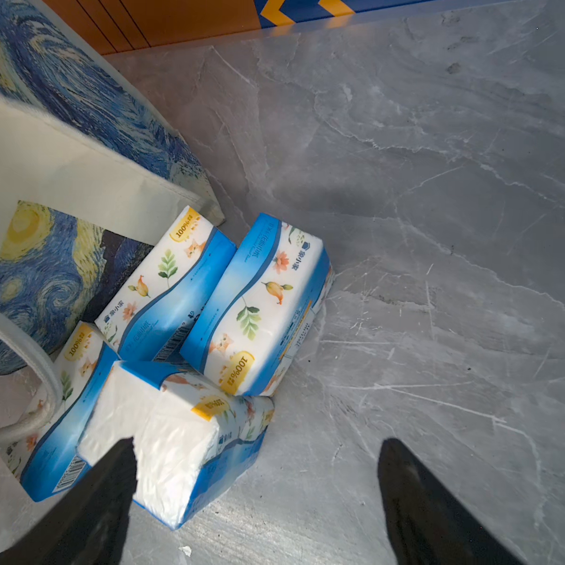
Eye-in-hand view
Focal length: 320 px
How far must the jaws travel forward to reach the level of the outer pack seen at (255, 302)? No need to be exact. ~15 cm.
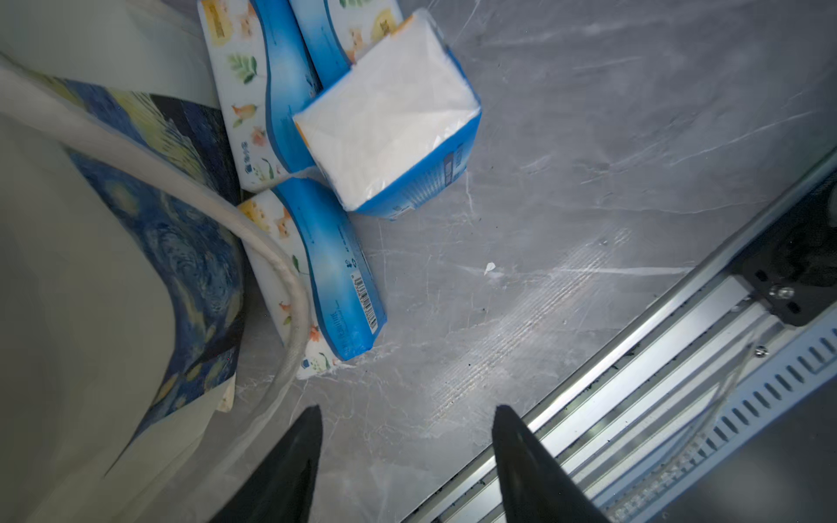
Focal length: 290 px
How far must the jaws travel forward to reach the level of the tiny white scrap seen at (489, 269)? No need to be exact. ~19 cm.
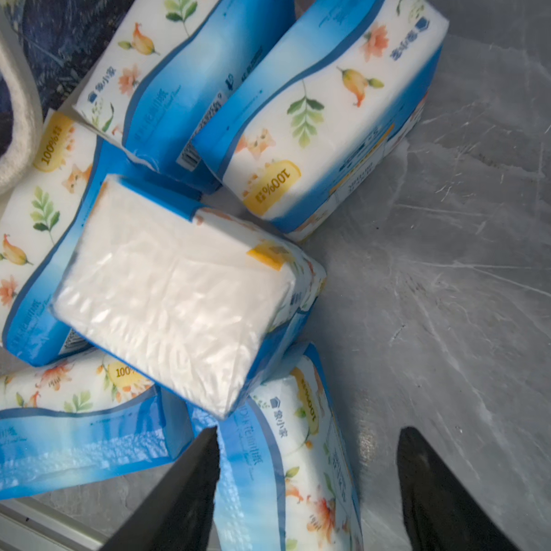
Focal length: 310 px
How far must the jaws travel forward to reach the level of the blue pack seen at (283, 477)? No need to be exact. ~3 cm.
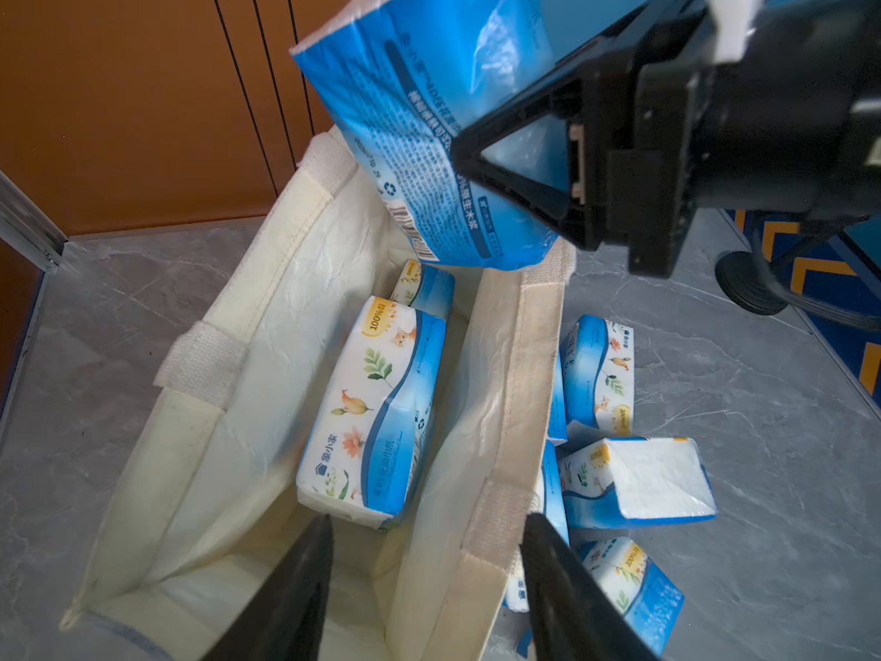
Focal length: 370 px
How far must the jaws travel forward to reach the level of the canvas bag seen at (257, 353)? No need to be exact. ~13 cm.
